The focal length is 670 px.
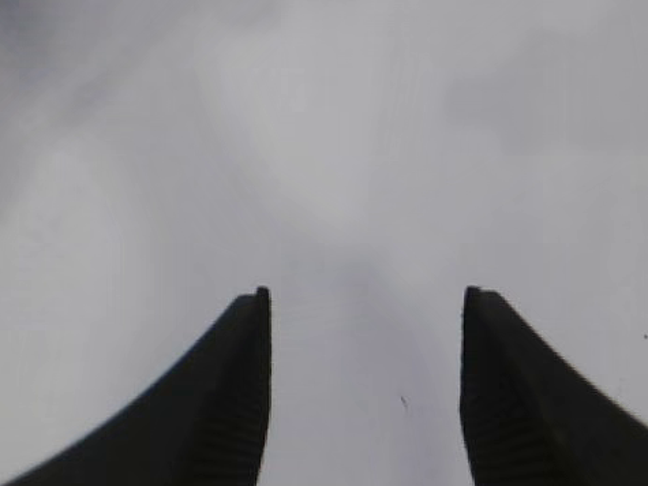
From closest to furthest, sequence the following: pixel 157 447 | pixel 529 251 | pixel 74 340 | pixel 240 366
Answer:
pixel 157 447
pixel 240 366
pixel 74 340
pixel 529 251

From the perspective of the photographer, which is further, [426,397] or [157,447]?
[426,397]

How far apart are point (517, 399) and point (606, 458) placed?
0.058ft

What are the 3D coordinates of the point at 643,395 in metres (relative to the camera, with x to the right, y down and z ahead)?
(0.179, 0.085, 0.372)

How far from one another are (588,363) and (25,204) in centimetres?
29.1

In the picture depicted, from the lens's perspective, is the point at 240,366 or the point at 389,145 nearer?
the point at 240,366

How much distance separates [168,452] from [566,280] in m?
0.33

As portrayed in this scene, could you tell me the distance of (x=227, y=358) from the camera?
0.10m

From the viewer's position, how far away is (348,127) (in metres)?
0.34

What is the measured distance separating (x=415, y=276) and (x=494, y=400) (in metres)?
0.24

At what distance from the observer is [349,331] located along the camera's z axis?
324mm

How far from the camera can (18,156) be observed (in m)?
0.29

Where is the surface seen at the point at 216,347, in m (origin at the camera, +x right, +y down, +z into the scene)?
(-0.015, 0.015, 0.098)

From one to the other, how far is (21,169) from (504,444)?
0.843ft

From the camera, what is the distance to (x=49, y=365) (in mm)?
285

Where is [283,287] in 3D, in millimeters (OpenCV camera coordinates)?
(-19, 21, 318)

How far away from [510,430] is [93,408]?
0.23 meters

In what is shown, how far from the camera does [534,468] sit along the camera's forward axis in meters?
0.08

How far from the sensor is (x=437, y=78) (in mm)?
364

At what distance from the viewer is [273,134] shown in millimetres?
329

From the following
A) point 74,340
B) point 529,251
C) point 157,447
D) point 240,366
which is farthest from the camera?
point 529,251

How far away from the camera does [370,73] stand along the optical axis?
0.35 meters

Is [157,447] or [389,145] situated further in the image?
[389,145]
